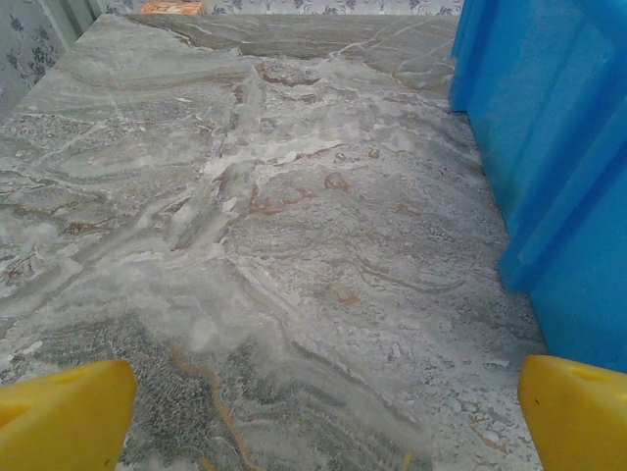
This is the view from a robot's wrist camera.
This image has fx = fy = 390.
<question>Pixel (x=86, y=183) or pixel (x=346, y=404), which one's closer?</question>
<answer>Pixel (x=346, y=404)</answer>
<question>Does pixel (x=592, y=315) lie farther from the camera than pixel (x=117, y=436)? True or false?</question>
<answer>True</answer>
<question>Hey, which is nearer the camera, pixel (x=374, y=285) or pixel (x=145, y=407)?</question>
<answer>Pixel (x=145, y=407)</answer>
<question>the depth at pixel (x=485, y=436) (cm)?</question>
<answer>14.0 centimeters</answer>
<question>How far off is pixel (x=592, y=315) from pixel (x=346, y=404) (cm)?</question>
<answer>9.1 centimeters</answer>
